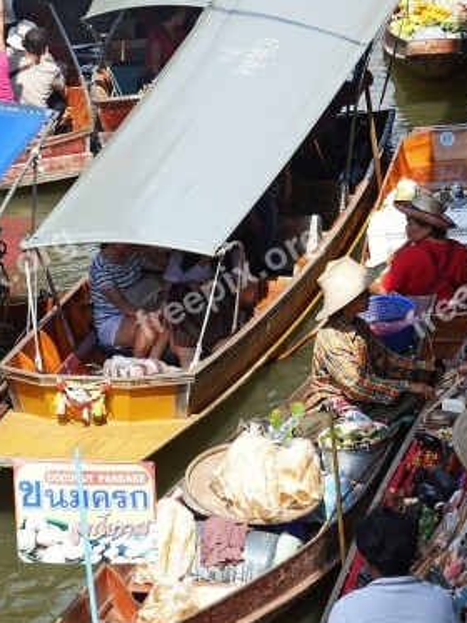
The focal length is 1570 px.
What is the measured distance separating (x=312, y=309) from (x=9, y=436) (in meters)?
2.89

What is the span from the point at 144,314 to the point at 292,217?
238cm

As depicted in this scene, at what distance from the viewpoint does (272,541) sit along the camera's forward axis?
7.84m

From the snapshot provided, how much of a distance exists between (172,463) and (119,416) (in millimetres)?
630

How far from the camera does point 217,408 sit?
31.2 ft

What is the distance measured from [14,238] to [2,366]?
3168mm

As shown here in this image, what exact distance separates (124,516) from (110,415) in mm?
2184

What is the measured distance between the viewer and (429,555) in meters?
7.35

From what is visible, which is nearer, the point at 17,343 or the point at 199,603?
the point at 199,603

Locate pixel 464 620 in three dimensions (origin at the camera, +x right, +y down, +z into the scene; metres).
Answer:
(1.00, 1.33, 6.77)

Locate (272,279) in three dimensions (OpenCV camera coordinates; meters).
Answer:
(0.27, -0.22, 10.84)

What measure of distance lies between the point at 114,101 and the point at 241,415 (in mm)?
3897

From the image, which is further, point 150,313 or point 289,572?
point 150,313

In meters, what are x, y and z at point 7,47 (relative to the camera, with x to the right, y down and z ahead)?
(-1.96, -2.29, 13.76)

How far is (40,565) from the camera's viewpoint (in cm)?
888

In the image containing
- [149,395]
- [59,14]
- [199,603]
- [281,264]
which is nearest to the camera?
[199,603]

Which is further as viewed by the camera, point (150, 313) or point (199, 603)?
point (150, 313)

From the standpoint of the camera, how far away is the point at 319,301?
1111 centimetres

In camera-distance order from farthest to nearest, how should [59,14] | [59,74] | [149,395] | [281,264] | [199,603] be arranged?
[59,14]
[59,74]
[281,264]
[149,395]
[199,603]

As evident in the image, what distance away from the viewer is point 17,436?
29.2 feet

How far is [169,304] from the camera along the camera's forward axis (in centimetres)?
979

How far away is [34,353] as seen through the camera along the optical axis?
9.38m

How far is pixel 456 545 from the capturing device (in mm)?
7224
